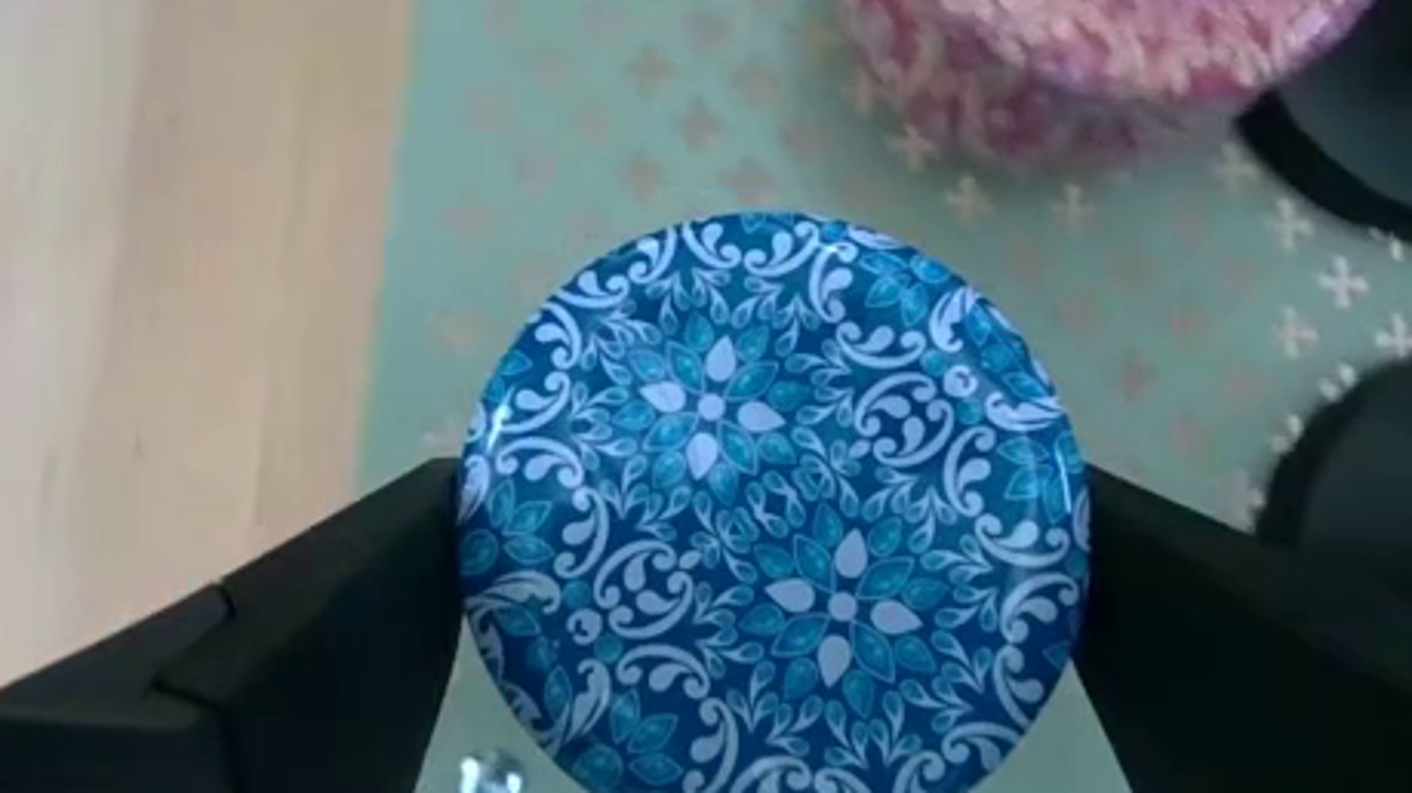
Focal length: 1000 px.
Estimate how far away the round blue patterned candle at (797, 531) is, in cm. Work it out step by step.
Real size: about 5.5 cm
Endpoints: (462, 531), (1087, 531)
Apparent size = 1087 - 462 = 625 px
Distance from the camera = focal length * real size / apparent size = 1000 * 5.5 / 625 = 8.8 cm
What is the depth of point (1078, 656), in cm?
9.7
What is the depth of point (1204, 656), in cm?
7.8
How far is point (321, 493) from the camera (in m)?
0.272
